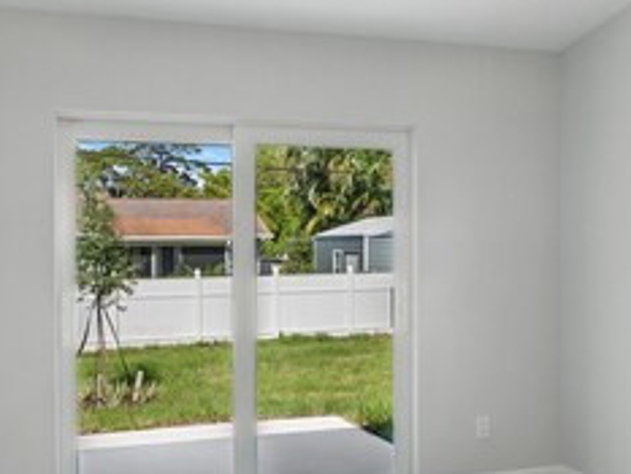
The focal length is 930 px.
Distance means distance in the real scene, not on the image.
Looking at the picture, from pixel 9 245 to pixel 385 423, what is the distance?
2.17 meters

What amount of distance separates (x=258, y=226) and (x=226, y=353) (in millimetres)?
681

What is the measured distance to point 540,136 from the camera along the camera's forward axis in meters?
5.27

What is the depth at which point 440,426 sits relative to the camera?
5075 millimetres

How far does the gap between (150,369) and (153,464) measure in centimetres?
52

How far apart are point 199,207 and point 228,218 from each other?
161 millimetres

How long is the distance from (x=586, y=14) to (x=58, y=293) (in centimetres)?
302

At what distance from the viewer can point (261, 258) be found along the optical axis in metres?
4.90

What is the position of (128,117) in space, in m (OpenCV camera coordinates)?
(-0.91, -0.59, 4.71)

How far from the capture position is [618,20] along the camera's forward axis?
475cm

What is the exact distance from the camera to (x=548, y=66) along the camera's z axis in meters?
5.29

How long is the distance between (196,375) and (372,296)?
40.6 inches

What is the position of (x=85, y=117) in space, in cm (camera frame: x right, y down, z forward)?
(-110, -58, 464)

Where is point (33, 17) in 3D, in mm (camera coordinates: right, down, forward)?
(-1303, -1025, 4523)

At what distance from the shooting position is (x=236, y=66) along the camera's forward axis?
4.79m

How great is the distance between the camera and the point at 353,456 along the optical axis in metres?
5.09

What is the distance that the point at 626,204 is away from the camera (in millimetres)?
4687

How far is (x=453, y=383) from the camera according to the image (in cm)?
510
